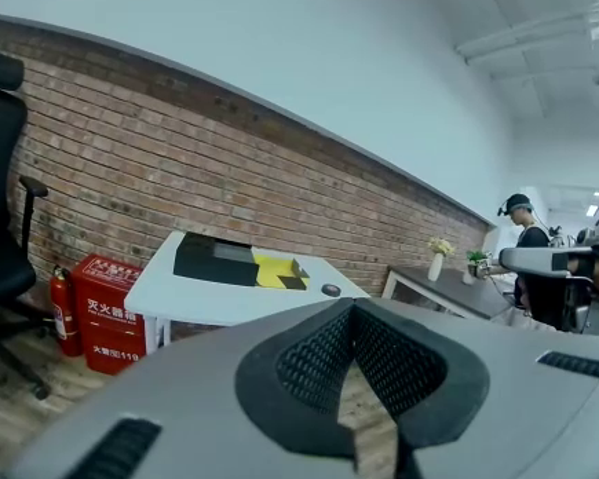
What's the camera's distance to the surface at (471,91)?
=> 1.176m
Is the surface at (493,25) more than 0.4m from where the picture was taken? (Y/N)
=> Y
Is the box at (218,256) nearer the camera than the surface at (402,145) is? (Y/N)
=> Y
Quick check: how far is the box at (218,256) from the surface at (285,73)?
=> 0.787m
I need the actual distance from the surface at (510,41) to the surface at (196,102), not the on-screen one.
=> 2.373m
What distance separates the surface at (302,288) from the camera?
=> 0.758m
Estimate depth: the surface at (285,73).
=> 0.739m
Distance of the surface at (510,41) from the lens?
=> 0.637m
